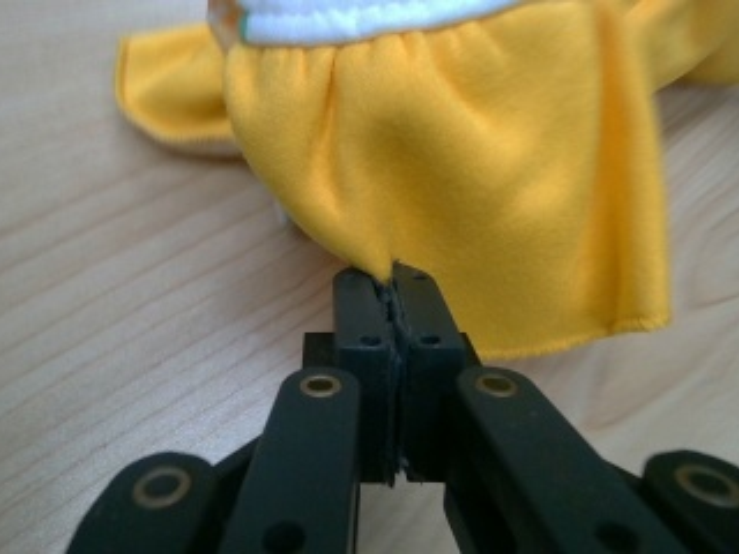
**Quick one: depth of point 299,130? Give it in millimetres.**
Measured from the camera, point 299,130 is 90 mm away.

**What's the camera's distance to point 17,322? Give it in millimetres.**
Point 17,322 has a depth from the camera of 114 mm.

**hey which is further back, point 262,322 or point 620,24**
Of point 262,322 and point 620,24, the one with the larger depth is point 262,322.

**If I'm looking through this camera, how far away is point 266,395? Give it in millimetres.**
Relative to the camera, point 266,395 sits at a depth of 118 mm.

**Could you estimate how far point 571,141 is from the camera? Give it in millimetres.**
The depth at point 571,141 is 97 mm.

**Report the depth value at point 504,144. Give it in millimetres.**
Point 504,144 lies at roughly 100 mm from the camera.

